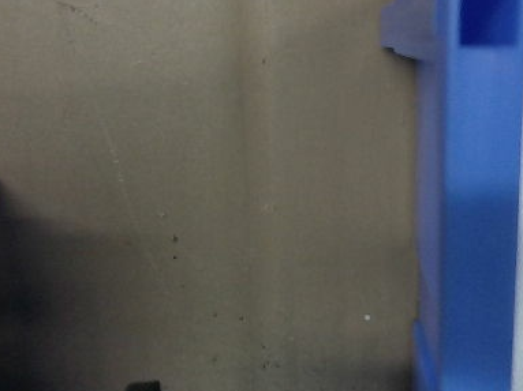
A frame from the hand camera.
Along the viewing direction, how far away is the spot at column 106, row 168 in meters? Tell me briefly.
Roughly 0.240 m from the viewpoint.
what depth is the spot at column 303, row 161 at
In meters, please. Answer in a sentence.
The depth is 0.230 m.
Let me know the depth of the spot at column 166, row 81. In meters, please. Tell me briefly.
Somewhere near 0.229 m.
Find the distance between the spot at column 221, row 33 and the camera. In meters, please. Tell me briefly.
Somewhere near 0.222 m.
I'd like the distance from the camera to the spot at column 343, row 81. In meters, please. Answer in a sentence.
It's about 0.222 m away.
